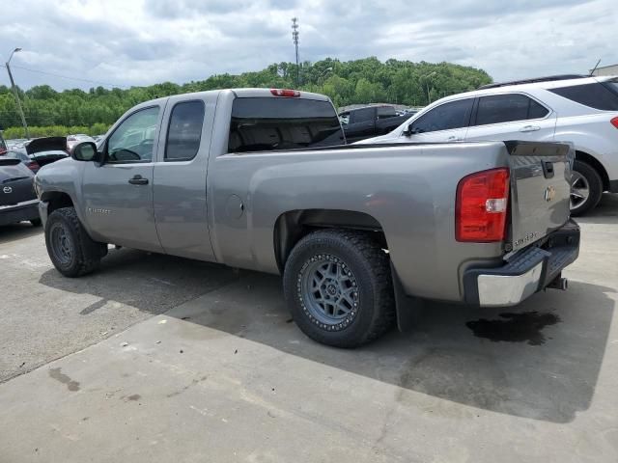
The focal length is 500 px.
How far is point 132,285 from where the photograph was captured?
537 cm

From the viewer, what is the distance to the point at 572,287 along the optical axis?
4.40 meters

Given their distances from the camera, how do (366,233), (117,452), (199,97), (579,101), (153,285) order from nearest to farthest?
1. (117,452)
2. (366,233)
3. (199,97)
4. (153,285)
5. (579,101)

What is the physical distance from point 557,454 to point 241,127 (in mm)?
3278

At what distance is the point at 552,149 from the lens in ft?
11.4

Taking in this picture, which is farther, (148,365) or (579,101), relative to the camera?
(579,101)

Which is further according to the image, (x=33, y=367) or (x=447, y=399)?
(x=33, y=367)

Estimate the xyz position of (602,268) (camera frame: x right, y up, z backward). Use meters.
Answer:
(2.85, -0.36, -4.84)

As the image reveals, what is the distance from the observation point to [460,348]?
3459 millimetres

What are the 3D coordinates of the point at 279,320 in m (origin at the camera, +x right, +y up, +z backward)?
(-0.25, -0.75, -4.16)

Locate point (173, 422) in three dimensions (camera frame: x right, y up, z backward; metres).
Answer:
(-0.77, -1.08, -2.83)

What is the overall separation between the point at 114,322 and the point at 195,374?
1.39m

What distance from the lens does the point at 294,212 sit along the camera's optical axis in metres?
3.67

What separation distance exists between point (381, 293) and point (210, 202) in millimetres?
1676

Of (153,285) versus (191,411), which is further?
(153,285)

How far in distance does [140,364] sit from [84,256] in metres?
2.48

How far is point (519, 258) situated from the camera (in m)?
3.06

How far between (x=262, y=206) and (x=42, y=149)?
37.7 ft

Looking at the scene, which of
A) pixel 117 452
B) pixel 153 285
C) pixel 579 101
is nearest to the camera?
pixel 117 452

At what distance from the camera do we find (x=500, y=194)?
2795 millimetres

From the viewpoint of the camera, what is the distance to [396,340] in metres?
3.65

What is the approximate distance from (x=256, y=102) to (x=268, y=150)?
1.56 feet

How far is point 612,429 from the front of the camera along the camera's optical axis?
2.49m
